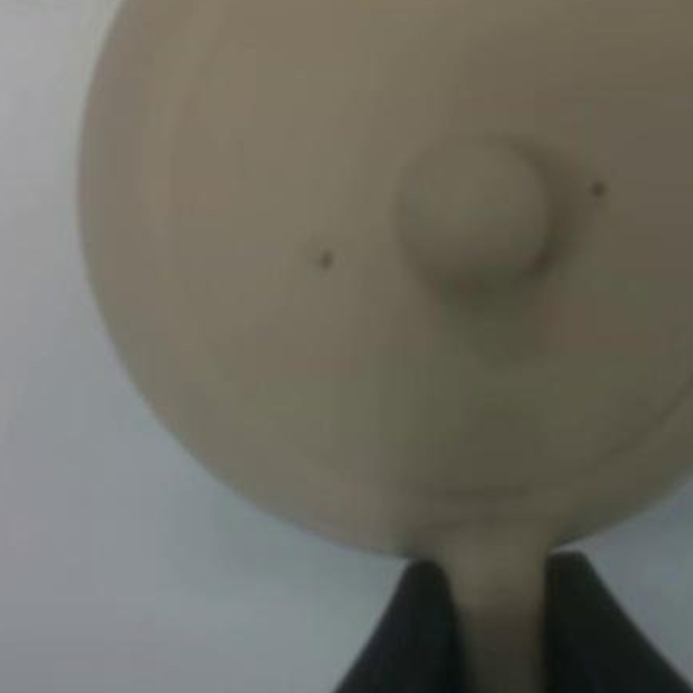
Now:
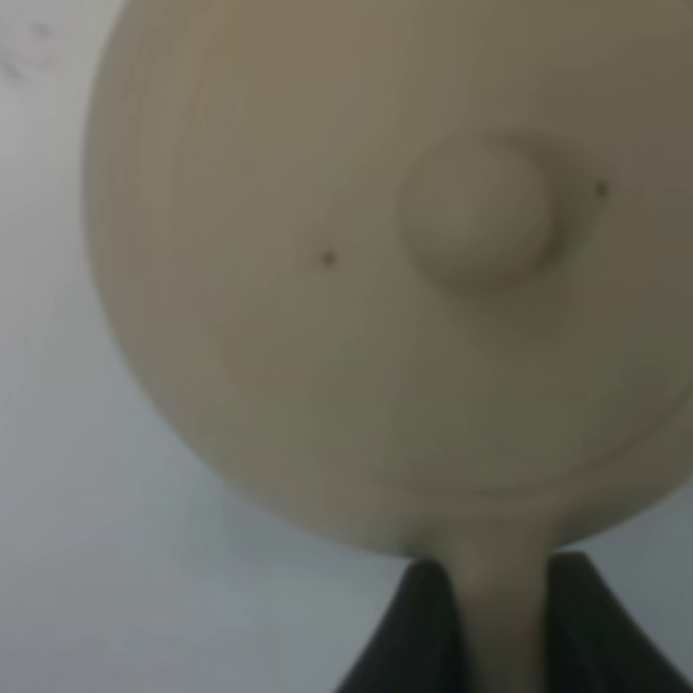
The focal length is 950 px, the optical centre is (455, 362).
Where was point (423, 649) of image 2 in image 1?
on the gripper
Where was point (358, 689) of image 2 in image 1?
on the gripper
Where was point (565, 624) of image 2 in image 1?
on the gripper
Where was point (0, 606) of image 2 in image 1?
[181, 680]
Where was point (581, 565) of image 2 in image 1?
on the gripper
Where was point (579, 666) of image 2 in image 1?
on the gripper
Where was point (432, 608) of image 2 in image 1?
on the gripper
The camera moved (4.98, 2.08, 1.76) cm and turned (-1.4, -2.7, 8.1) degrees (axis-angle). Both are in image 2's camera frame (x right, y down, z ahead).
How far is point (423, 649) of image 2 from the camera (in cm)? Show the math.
Same point in image 1: it moves with the camera, so can't triangulate
Depth ≈ 9.3 cm
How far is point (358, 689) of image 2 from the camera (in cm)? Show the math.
Same point in image 1: it moves with the camera, so can't triangulate
Depth ≈ 8.7 cm
